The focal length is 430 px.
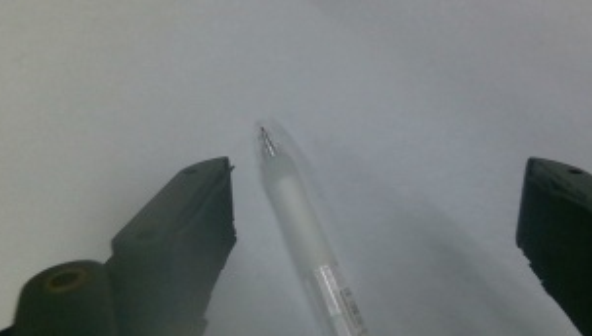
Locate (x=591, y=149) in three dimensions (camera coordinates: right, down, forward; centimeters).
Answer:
(10.1, -0.6, 13.5)

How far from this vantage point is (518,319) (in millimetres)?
123

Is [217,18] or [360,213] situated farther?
[217,18]

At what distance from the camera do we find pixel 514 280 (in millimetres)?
126

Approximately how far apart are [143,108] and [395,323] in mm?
117

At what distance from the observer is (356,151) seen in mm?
147

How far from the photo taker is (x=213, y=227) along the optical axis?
0.089 meters

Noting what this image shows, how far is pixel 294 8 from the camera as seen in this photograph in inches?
6.68

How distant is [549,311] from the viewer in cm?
12.2

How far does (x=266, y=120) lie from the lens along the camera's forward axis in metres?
0.156

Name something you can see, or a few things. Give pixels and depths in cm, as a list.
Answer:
- pen [311,245]: 13.9 cm

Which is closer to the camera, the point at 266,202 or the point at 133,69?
the point at 266,202

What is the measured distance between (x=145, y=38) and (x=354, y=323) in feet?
0.441

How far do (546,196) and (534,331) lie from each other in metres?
0.062

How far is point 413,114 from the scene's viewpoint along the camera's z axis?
0.148 m

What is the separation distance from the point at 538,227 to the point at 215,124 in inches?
4.41

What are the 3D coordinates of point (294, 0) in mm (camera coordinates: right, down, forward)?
(-1, -68, 171)

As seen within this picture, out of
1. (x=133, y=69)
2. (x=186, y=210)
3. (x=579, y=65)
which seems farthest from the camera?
(x=133, y=69)
